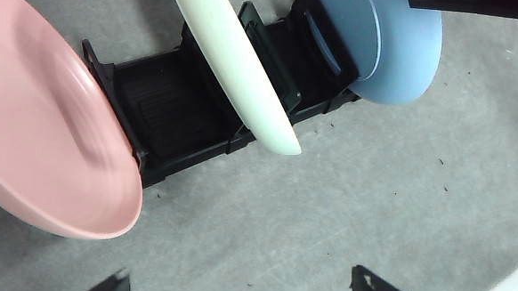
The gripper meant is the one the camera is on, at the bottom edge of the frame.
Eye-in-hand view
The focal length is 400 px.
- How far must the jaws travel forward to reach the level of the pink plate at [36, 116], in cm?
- 19.9 cm
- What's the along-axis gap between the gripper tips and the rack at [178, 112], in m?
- 0.299 m
